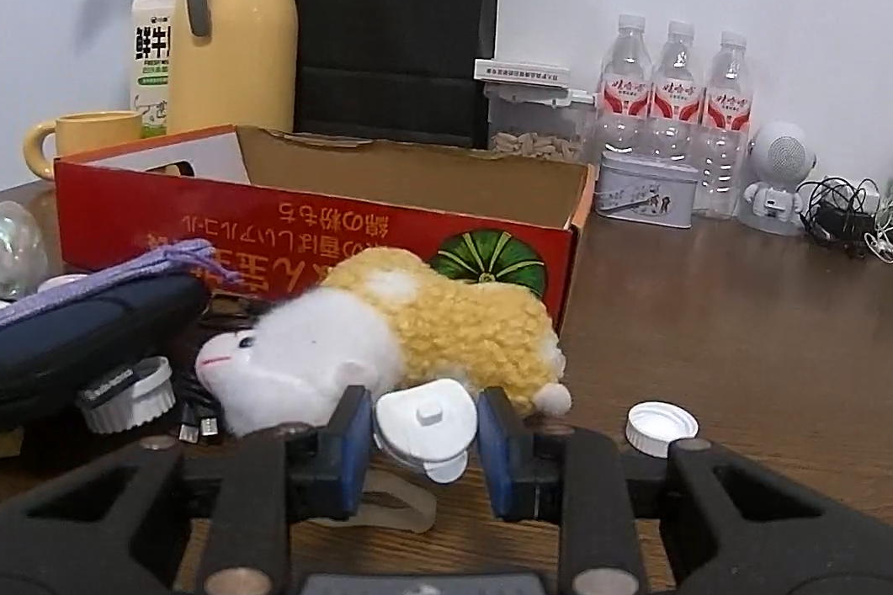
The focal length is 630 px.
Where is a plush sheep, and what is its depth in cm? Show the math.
Position in the image: (383, 324)
Opposite edges: (203, 348), (552, 325)
Size in the image = √((552 − 203)² + (348 − 325)²) = 350 px
Actual size ≈ 13.0 cm
Distance from the camera = focal length × actual size ÷ size in the image = 630 × 13.0 ÷ 350 = 23.4 cm
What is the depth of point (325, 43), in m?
0.70
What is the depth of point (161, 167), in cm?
46.4
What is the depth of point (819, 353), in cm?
33.4
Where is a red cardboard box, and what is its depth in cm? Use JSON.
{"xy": [285, 206], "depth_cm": 31.1}
